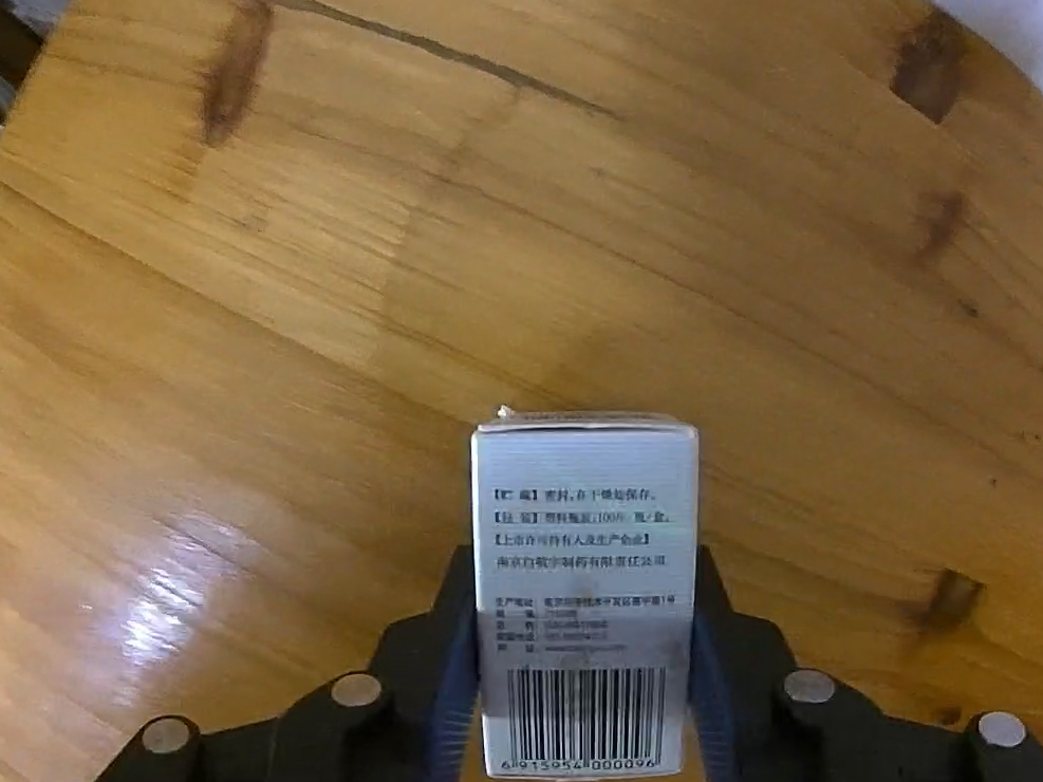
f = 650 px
Q1. Tell me how wide the small printed box seen at (x=583, y=593) is.
[a] 202 mm
[b] 62 mm
[c] 112 mm
[d] 34 mm
A1. d

